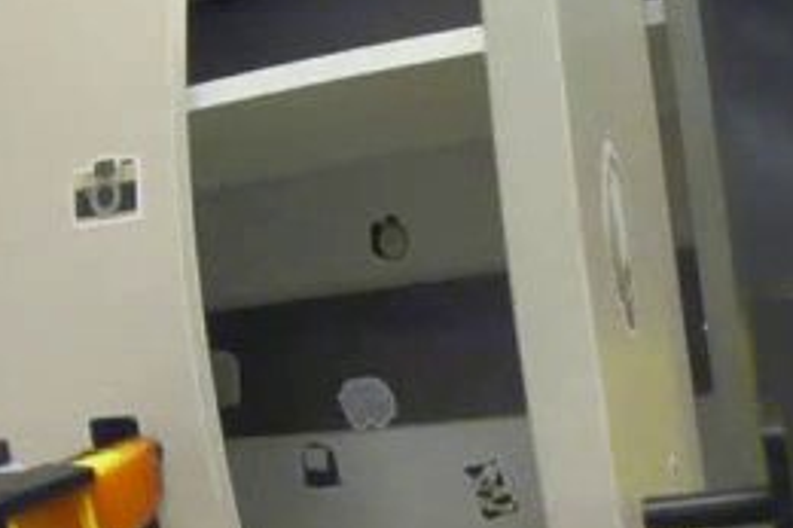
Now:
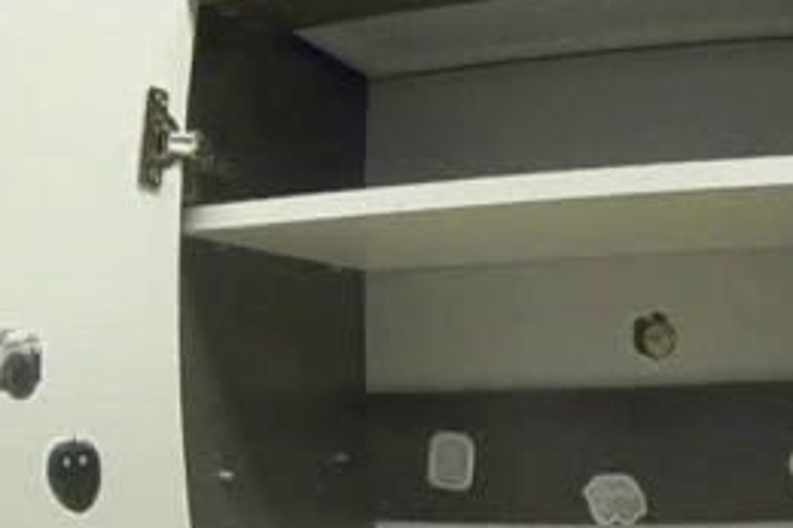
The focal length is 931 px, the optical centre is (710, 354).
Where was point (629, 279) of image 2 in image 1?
[362, 185]
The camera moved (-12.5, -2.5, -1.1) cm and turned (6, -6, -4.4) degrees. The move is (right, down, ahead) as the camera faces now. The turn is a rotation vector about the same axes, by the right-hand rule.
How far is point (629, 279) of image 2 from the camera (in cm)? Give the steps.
Match in image 1: (362, 185)
Lens distortion: too large to triangulate
Depth ~ 67.1 cm
